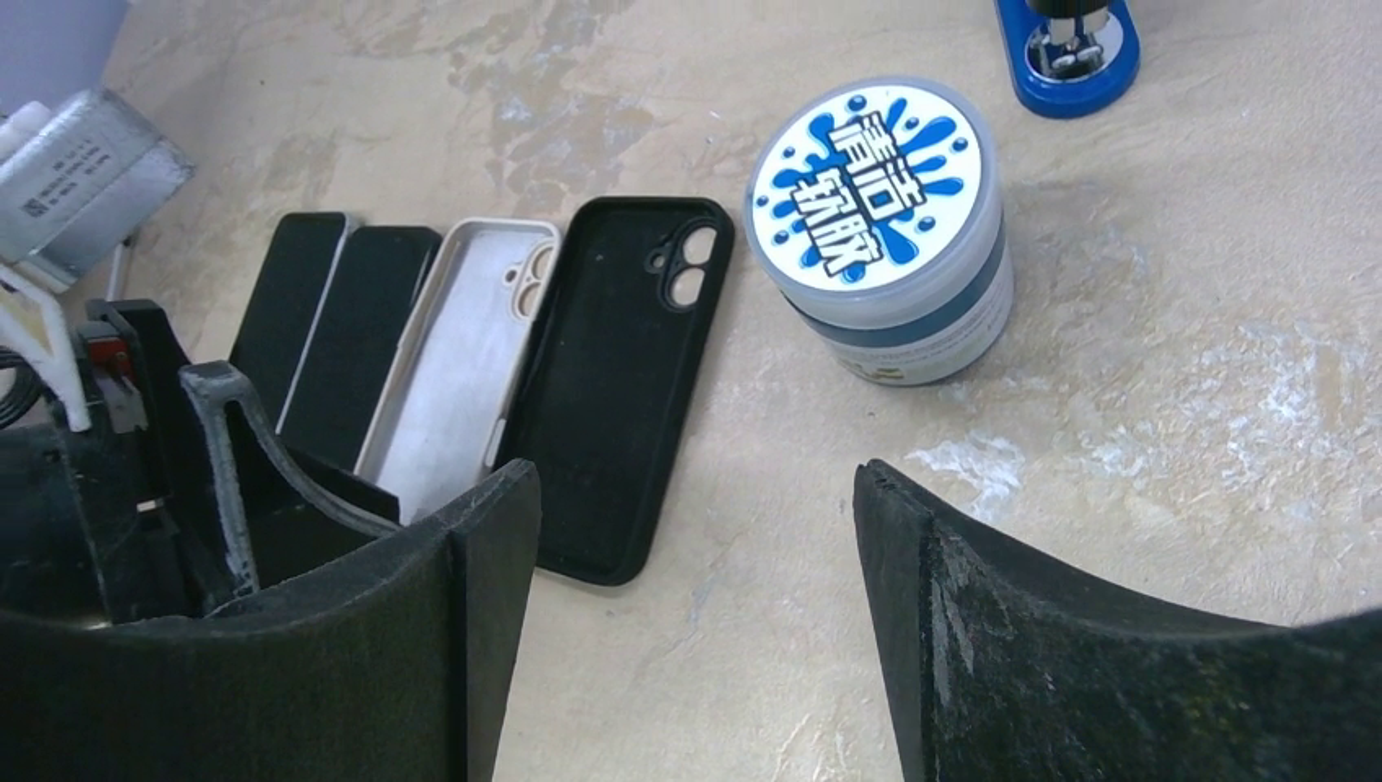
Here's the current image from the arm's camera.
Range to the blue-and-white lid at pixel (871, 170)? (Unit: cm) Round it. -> Around 18 cm.
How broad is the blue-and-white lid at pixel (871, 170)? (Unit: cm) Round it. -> Around 6 cm.
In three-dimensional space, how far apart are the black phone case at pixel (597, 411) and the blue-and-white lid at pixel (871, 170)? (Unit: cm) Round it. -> Around 14 cm.
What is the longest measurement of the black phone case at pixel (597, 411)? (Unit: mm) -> Around 154 mm.
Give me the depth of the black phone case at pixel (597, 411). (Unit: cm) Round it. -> Around 28 cm.
